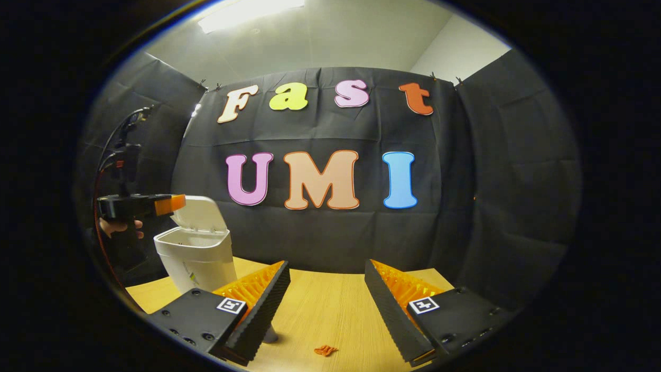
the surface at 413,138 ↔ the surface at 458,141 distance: 0.290 meters
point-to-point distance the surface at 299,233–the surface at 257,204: 0.265 meters
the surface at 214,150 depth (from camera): 0.879 meters
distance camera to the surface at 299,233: 0.755 meters
